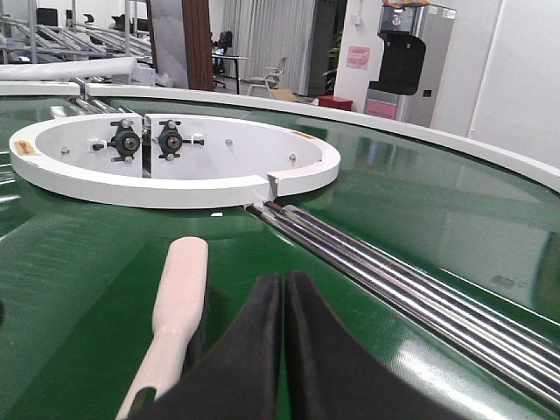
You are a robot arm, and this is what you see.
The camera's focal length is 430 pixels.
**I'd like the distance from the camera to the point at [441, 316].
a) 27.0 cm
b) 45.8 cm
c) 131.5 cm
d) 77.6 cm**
b

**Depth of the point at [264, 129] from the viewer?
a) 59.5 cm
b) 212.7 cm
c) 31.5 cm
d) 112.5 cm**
d

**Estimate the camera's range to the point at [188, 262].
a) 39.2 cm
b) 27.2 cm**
a

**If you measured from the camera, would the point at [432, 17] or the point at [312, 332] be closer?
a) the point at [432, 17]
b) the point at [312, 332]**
b

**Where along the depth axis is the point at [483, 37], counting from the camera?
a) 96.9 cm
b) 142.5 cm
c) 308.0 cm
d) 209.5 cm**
c

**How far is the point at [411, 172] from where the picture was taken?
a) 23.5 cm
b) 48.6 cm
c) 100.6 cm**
c

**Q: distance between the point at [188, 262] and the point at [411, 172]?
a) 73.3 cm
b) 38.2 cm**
a

